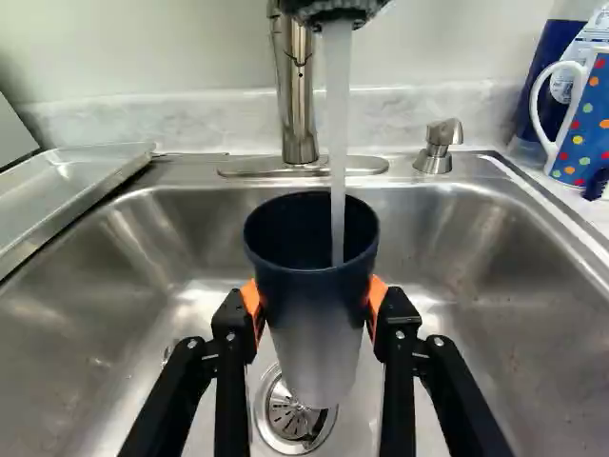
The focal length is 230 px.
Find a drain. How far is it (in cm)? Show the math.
Pixel: (295, 428)
Opposite edges: (257, 394), (323, 441)
Size in pixels = √((323 − 257)² + (441 − 394)²) = 81 px
Real size ≈ 10.4 cm
Distance from the camera = focal length × real size ÷ size in pixels = 230 × 10.4 ÷ 81 = 29.5 cm
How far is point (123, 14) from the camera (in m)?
0.323
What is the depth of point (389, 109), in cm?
36.5
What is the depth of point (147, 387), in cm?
31.6
